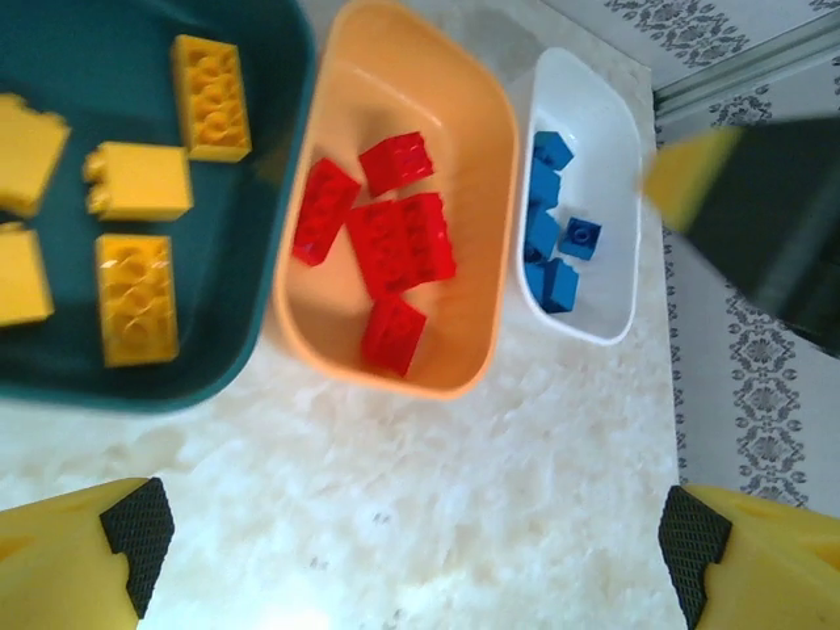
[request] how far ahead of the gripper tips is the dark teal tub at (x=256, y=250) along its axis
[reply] That'd be 190 mm.
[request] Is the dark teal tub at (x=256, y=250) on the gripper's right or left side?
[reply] Looks like left.
